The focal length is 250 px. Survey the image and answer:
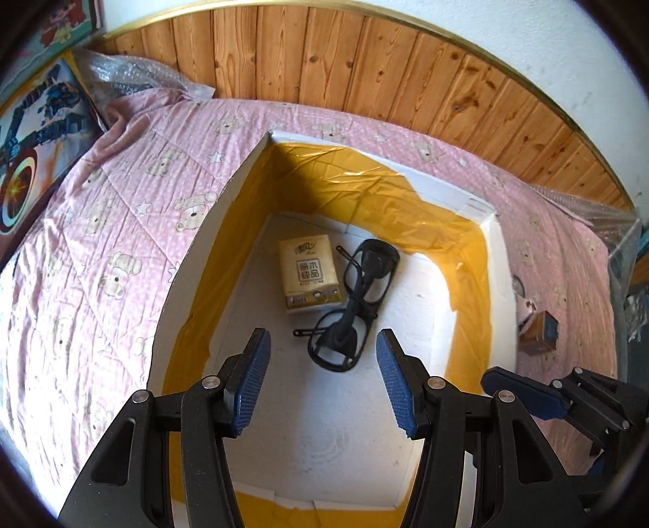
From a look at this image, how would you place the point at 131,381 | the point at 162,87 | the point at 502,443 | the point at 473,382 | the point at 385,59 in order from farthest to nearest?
the point at 162,87 → the point at 385,59 → the point at 131,381 → the point at 473,382 → the point at 502,443

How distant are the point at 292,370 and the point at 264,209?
0.539 ft

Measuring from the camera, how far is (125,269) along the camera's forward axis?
0.236 metres

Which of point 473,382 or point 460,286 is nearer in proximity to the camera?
point 473,382

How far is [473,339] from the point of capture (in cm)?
18.4

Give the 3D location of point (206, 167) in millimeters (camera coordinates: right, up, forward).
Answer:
(-165, 146, 314)

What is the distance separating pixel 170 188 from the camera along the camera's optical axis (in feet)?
0.956

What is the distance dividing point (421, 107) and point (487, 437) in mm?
513

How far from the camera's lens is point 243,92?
1.334 feet

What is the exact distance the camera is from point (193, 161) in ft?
1.036

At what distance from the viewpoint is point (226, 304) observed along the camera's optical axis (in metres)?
0.232

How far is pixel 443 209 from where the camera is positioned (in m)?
0.213

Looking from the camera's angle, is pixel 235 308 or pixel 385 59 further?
pixel 385 59

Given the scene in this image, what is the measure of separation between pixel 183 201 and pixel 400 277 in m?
0.289

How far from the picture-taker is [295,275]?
237 millimetres

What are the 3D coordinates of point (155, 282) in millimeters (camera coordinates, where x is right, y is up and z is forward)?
(-186, -15, 237)

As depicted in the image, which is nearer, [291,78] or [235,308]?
[235,308]

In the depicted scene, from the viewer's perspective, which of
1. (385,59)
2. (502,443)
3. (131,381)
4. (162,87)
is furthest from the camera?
(162,87)

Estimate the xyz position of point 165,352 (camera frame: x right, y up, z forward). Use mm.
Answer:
(-92, -49, 121)

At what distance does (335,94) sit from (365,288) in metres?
0.387

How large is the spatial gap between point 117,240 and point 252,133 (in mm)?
265

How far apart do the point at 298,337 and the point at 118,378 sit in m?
0.210

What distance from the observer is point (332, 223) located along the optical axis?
0.918ft
